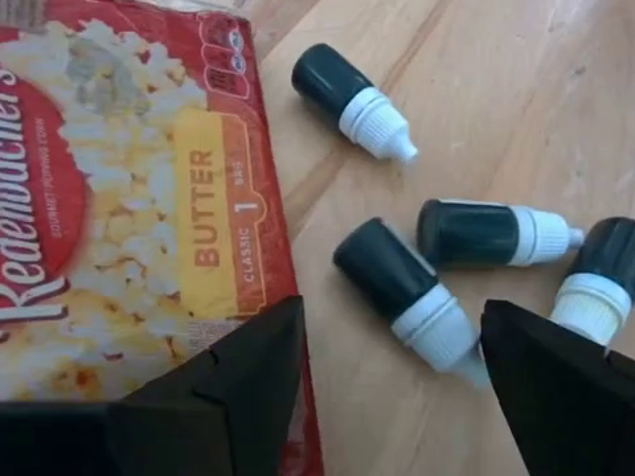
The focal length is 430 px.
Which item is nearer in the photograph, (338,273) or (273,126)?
(338,273)

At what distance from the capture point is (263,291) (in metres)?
0.10

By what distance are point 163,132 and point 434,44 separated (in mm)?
103

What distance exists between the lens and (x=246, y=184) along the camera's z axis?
108mm

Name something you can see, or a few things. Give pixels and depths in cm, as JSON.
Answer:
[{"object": "red butter popcorn packet", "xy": [69, 210], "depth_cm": 9.9}]

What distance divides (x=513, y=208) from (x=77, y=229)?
0.11 metres

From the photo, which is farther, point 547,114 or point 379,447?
point 547,114

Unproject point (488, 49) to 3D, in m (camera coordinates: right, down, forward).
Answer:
(0.064, -0.071, 0.156)

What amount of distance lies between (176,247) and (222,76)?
0.181ft

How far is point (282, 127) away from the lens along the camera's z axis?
0.13 m

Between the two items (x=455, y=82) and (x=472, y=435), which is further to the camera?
(x=455, y=82)

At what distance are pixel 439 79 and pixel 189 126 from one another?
8.7 centimetres

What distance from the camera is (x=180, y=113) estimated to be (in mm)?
116

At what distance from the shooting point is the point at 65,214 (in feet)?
0.32

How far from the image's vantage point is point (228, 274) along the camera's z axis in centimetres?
9.5

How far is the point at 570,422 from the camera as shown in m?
0.07

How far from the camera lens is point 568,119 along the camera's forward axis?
5.62 inches

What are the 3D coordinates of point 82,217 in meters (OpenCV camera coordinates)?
(-0.052, -0.005, 0.099)
